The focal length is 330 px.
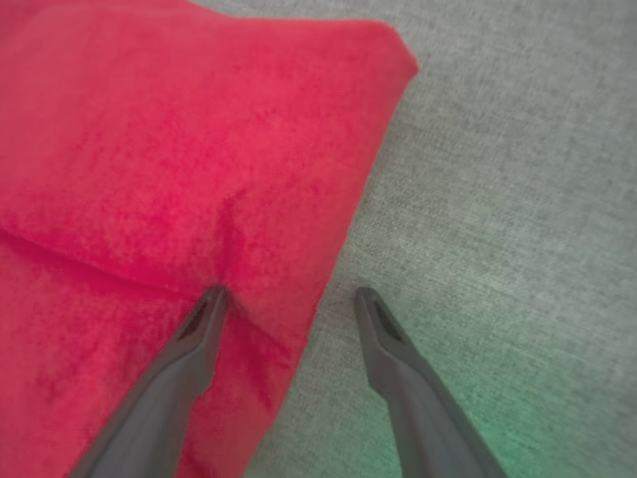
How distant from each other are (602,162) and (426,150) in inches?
1.80

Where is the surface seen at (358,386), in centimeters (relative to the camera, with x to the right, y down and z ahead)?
(1.1, 4.1, 9.3)

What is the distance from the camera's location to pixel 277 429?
0.095 m

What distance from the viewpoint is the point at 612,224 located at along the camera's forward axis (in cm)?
9.1

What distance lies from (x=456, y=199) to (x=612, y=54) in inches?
2.44

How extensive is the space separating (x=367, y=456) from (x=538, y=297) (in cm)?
6.3

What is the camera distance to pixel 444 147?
97 millimetres

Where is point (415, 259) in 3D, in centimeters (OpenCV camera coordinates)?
(2.7, 0.6, 9.4)

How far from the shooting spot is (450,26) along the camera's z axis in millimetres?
103

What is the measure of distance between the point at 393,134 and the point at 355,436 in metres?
0.087

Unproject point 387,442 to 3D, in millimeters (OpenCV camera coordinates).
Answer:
(19, 56, 92)

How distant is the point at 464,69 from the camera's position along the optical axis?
0.329 ft

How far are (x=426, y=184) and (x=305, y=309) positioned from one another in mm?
50

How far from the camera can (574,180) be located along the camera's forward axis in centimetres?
9.3

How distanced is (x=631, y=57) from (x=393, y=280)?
0.093 metres

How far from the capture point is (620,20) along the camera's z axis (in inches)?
3.91

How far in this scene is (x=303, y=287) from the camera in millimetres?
94

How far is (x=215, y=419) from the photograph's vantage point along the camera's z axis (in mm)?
94
